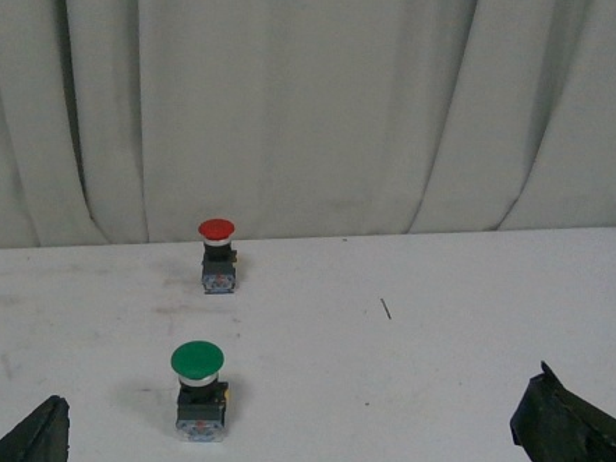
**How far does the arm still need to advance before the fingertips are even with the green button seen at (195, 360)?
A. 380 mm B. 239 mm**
B

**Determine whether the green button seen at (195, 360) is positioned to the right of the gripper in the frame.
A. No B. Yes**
A

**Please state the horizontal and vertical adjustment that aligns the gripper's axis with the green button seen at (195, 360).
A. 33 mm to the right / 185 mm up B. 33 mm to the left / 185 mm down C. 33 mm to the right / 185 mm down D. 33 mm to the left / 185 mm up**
B

